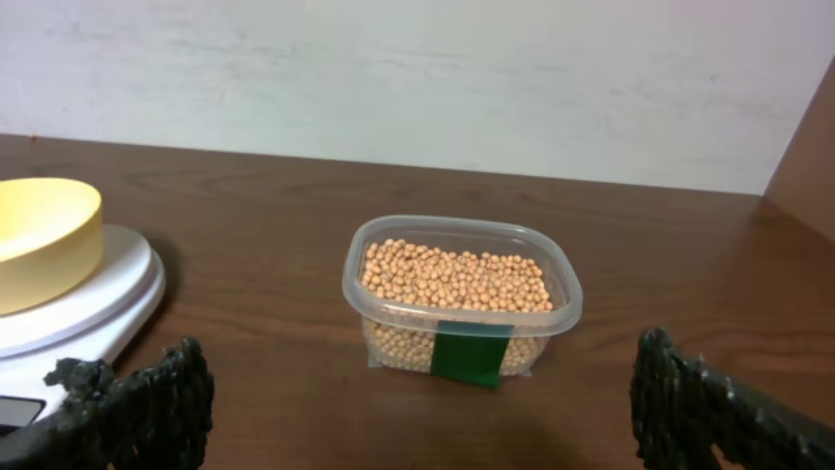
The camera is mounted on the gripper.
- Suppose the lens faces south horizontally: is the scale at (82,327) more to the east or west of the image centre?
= east
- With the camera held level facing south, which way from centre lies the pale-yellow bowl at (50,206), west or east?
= east
